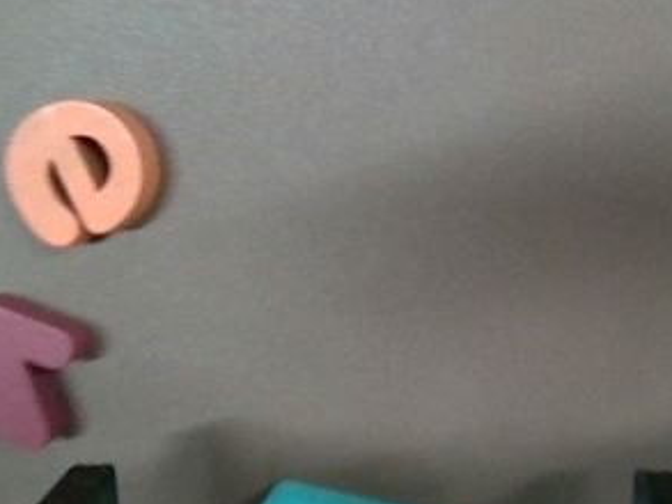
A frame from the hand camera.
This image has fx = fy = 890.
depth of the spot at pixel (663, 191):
15.3 cm
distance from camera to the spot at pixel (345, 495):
17.3 cm
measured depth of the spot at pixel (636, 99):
15.1 cm
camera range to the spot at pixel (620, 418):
16.2 cm
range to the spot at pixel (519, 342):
16.3 cm
